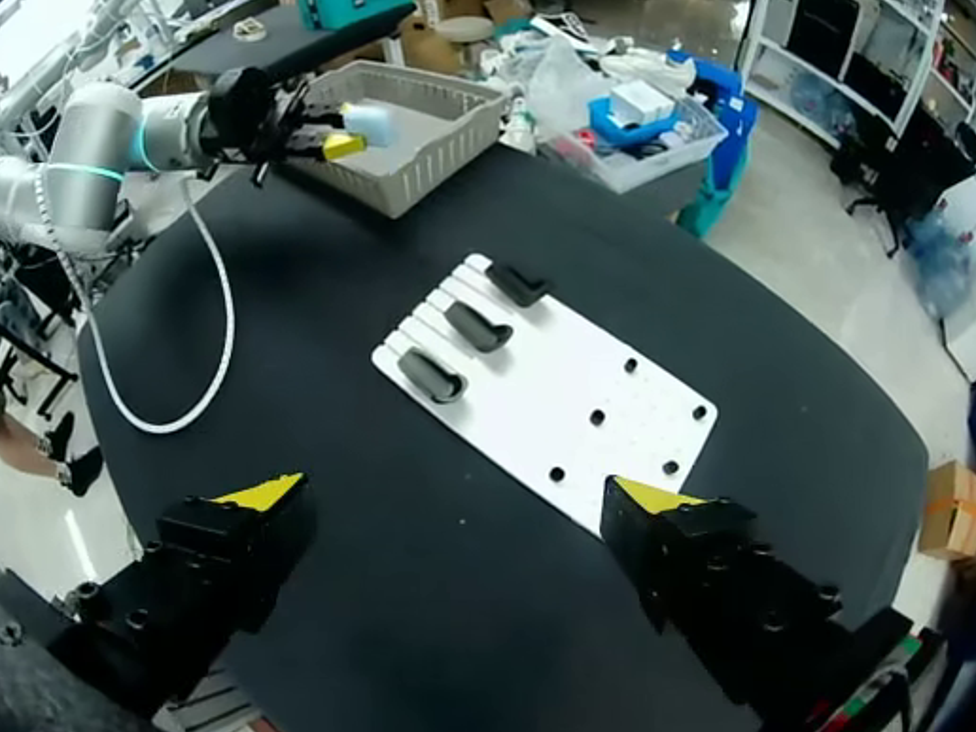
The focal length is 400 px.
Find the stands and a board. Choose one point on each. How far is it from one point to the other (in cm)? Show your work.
Stands: at (454, 324), depth ~ 35.3 cm
Board: at (583, 409), depth ~ 32.9 cm
Difference across the image ~ 13.4 cm
Depth difference = 35.3 - 32.9 = 2.4 cm
Total distance = sqrt(difference across the image**2 + depth difference**2) = sqrt(13.4**2 + 2.4**2) = 13.6 cm
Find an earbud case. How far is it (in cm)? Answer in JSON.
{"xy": [371, 125], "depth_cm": 32.6}
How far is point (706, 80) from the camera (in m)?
0.961
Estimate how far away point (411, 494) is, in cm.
31.7
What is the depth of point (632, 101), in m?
0.628
